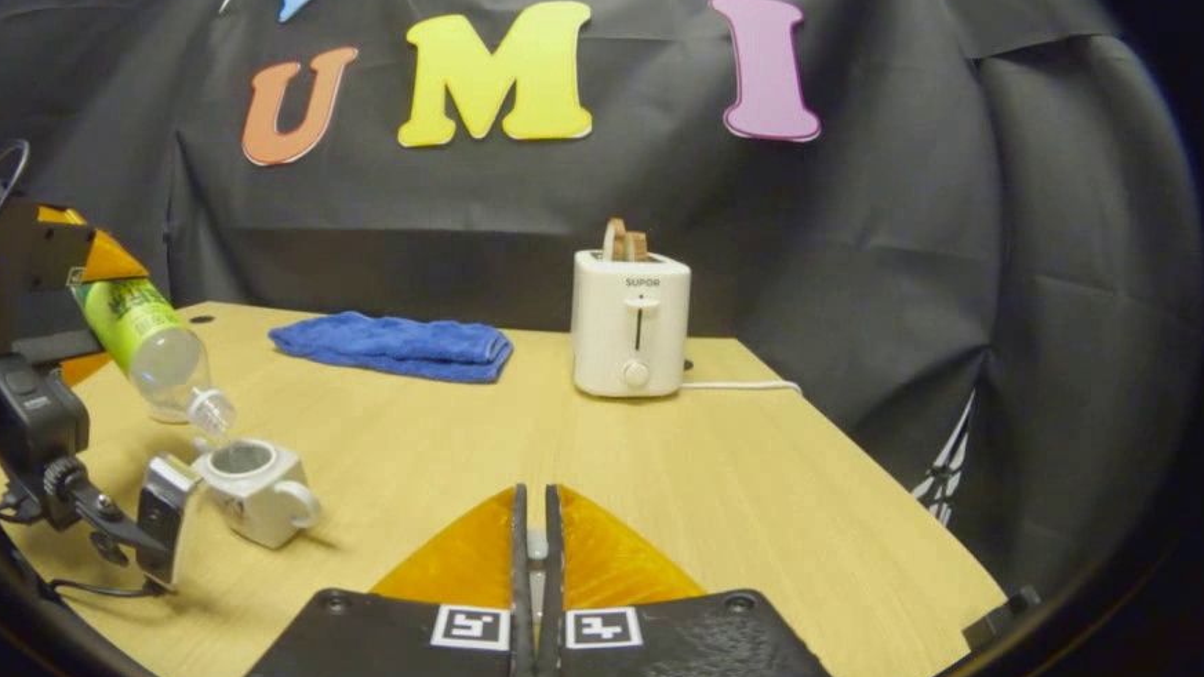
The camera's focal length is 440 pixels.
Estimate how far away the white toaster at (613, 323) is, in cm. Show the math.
Real span ≈ 12.8 cm
Edges: (571, 321), (685, 327)
Span in pixels = sqrt((685 - 571)^2 + (327 - 321)^2) = 114 px
Depth = focal length * real span / span in pixels = 440 * 12.8 / 114 = 49.4 cm
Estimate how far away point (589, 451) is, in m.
0.363
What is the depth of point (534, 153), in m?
0.684
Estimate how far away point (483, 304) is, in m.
0.755
